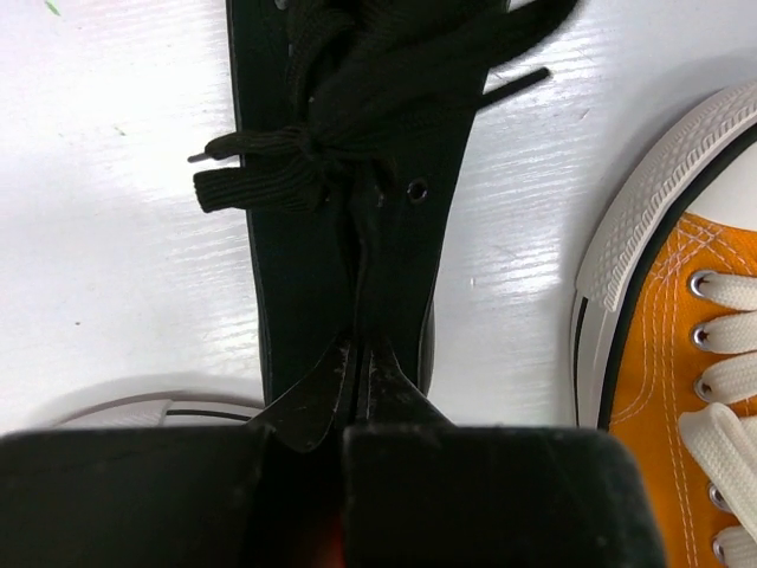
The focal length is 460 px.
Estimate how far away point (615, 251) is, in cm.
16.0
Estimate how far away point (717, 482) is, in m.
0.13
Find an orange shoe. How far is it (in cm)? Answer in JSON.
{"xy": [666, 314], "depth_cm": 15.1}
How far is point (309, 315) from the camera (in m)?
0.16
